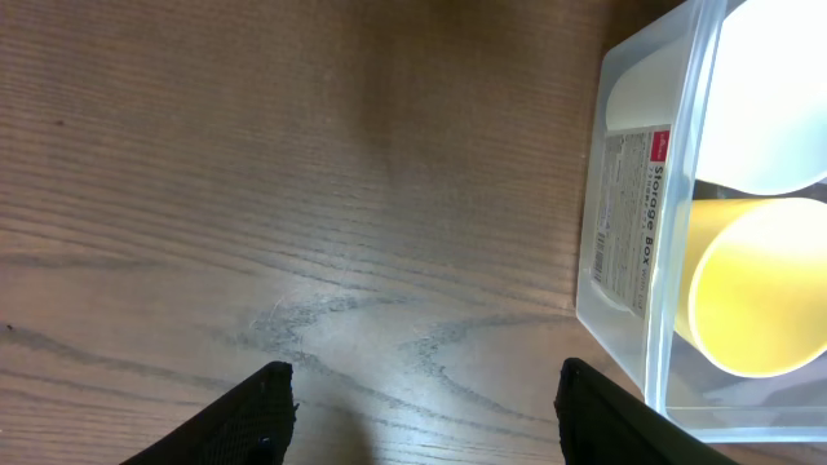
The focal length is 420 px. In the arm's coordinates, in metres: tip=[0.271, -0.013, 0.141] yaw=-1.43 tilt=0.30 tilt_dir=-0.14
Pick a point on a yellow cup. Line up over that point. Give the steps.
Yellow cup: at (751, 320)
Where the gripper would land: (391, 247)
Error right in the picture ~ 0.169 m
Error up in the picture ~ -0.022 m
Picture right, in the arm's axes = (cos(yaw), sin(yaw)) = (cos(-1.43), sin(-1.43)) = (0.140, -0.990)
Picture up, in the arm's axes = (-sin(yaw), cos(yaw)) = (0.990, 0.140)
Move = error right * picture right + error up * picture up = 0.169 * (0.140, -0.990) + (-0.022) * (0.990, 0.140) = (0.002, -0.170) m
Target = tip + move = (0.271, -0.013) + (0.002, -0.170) = (0.273, -0.183) m
Length of the move = sqrt(0.002**2 + (-0.170)**2) = 0.170 m
Lined up to begin with (within 0.02 m)? 0.170 >= 0.02, so no
